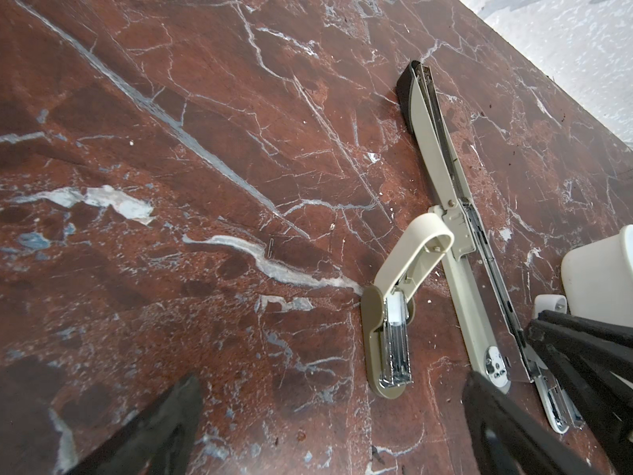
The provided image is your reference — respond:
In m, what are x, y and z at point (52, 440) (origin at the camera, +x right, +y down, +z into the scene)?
(-0.108, 0.078, 0.116)

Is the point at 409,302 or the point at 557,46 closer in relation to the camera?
the point at 409,302

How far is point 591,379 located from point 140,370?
256 millimetres

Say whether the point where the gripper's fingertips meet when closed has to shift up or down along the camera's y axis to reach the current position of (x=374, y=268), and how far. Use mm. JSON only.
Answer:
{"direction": "up", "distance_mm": 28}

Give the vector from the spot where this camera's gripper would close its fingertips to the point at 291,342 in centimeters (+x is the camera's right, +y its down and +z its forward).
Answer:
(-1.9, 0.9, 6.9)

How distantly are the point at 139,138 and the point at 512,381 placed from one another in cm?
31.0

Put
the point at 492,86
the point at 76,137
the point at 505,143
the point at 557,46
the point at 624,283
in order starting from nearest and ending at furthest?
the point at 76,137
the point at 624,283
the point at 505,143
the point at 492,86
the point at 557,46

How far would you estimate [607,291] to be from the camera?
0.249m

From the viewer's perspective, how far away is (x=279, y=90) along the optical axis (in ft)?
0.708

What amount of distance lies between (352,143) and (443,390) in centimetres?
19.6

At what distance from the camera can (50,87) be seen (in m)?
0.155

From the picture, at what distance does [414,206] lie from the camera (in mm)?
237

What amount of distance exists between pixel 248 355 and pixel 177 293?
5.0 centimetres

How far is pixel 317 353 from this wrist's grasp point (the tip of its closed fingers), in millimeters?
75

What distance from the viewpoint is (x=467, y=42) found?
37.7 cm

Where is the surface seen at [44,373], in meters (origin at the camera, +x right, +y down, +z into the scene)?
(-0.116, 0.054, 0.121)

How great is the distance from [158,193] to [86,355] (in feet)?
0.267

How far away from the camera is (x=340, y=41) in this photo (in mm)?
263

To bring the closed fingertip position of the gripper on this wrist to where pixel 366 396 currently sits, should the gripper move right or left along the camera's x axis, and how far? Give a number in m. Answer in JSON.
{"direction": "right", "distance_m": 0.028}

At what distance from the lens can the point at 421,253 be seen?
0.150 metres

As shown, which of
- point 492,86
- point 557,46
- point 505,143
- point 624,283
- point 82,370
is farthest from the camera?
point 557,46

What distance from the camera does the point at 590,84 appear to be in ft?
1.649

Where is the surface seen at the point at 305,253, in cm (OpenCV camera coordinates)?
(-0.7, 1.0, 18.3)

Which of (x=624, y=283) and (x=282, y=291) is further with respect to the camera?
(x=624, y=283)

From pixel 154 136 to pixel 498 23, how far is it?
58.7cm

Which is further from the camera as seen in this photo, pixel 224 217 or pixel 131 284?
pixel 224 217

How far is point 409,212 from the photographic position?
0.760 feet
